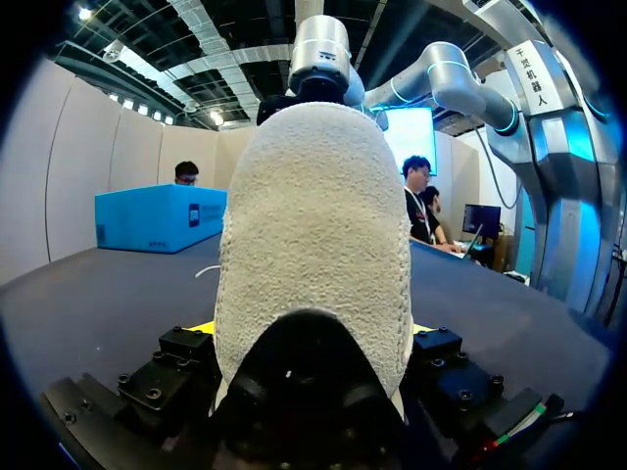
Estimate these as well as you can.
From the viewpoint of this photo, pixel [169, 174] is 1.99 metres away.
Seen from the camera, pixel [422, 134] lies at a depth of 1.47 metres.
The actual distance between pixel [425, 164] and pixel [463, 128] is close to 3.45 metres.
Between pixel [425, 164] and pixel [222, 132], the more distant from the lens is pixel [222, 132].
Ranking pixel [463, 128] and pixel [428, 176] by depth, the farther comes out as pixel [463, 128].
